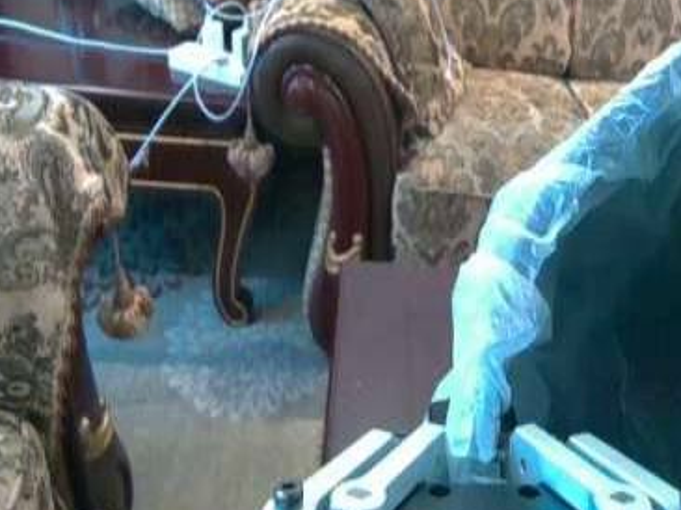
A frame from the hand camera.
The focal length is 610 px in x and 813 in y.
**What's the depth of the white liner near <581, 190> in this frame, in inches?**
about 6.5 in

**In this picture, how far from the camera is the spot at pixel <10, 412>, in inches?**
about 34.6 in

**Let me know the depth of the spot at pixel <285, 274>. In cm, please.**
about 163.6 cm

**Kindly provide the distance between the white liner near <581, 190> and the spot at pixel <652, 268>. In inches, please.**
about 3.2 in

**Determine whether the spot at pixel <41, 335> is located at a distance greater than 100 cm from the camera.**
no

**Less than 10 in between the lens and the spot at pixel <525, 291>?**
yes

